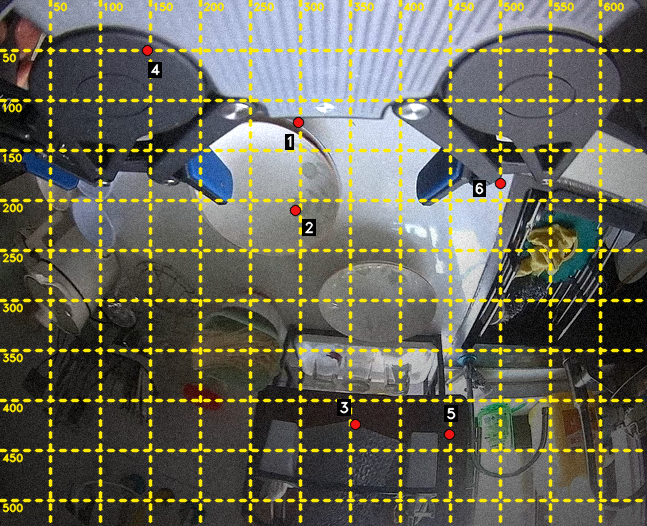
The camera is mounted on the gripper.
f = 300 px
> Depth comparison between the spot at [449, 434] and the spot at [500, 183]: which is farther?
spot at [449, 434]
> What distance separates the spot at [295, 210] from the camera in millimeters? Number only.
388
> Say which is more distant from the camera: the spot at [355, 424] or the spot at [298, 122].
spot at [355, 424]
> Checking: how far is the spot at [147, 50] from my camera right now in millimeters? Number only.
36
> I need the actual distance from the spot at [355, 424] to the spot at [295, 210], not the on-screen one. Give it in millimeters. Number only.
352
